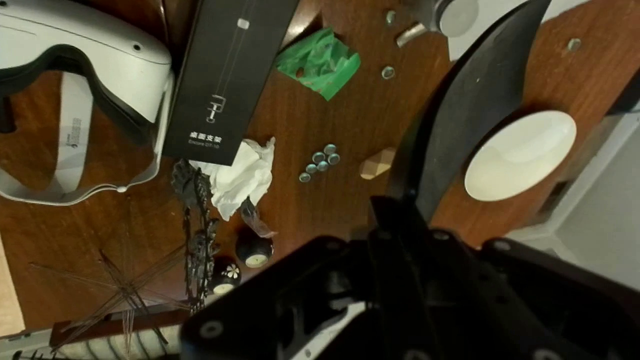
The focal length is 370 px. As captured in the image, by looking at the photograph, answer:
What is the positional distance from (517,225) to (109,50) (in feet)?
3.047

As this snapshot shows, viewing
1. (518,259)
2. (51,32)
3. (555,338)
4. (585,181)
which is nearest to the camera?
(555,338)

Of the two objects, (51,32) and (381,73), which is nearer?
(51,32)

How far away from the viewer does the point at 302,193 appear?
2.116 ft

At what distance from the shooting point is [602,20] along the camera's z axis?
1.792ft

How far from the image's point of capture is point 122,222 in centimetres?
58.8

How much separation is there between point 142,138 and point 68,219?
0.931ft

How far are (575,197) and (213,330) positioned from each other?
104.31 inches

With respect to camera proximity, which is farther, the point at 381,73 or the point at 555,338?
the point at 381,73

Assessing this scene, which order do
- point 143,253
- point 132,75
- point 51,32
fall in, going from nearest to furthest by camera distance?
point 51,32 → point 132,75 → point 143,253

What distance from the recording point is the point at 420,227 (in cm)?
13.6

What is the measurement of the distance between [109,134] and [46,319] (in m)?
0.485

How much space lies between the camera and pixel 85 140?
0.469m

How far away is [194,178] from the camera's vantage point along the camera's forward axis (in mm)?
500

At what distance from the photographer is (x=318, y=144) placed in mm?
576

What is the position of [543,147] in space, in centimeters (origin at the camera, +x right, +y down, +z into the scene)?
(42.2, -6.4, 70.2)

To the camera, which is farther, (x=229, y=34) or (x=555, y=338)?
(x=229, y=34)

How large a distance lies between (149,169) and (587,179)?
2.443 meters

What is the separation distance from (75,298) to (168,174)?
360mm

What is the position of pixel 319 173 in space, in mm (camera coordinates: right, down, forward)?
(-6, -13, 622)

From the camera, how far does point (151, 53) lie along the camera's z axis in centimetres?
34.8

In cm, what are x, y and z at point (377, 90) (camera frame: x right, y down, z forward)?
(7.9, -13.3, 53.4)

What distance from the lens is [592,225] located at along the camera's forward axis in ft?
7.081
